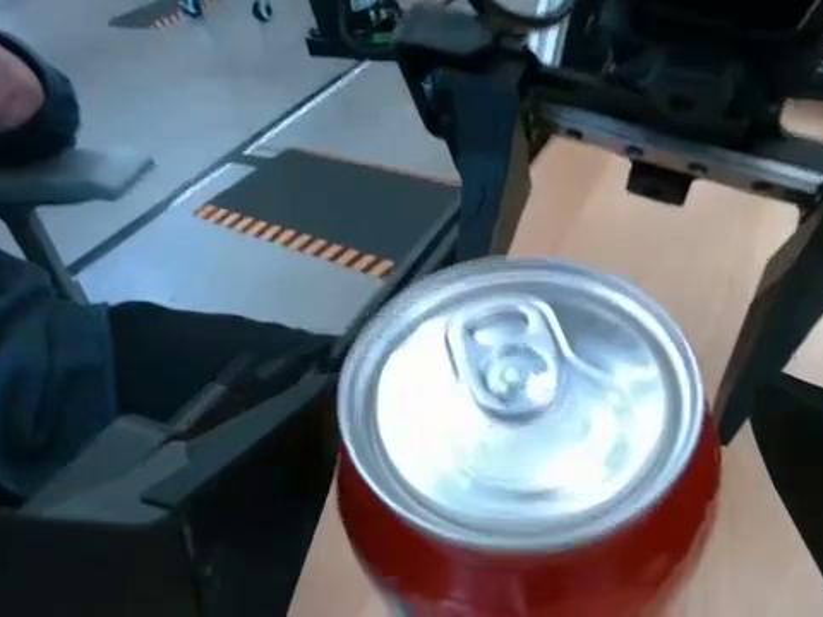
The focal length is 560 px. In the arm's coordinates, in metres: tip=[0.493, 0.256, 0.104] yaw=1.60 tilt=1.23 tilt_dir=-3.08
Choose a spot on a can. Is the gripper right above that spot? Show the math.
Can: at (528, 479)
Where the gripper would land: (541, 402)
Error right in the image ≈ -0.003 m
Error up in the image ≈ -0.032 m
Image right, in the arm's axes = (cos(yaw), sin(yaw)) = (cos(1.60), sin(1.60)) = (-0.029, 1.000)
Image up, in the arm's axes = (-sin(yaw), cos(yaw)) = (-1.000, -0.029)
Move = error right × image right + error up × image up = -0.003 × (-0.029, 1.000) + (-0.032) × (-1.000, -0.029) = (0.032, -0.002) m
Target = tip + move = (0.493, 0.256) + (0.032, -0.002) = (0.525, 0.254) m
Distance to move = √(0.032² + (-0.002)²) = 0.032 m
Lined up (within 0.02 m)? 0.032 ≥ 0.02, so no
